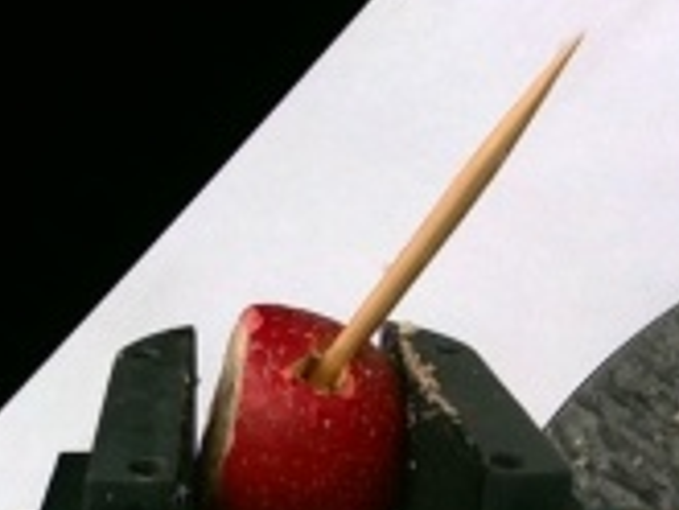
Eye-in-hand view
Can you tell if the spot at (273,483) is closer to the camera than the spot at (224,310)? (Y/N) Y.
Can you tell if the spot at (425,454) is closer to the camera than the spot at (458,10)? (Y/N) Y.
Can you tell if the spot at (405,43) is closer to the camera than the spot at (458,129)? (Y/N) N.
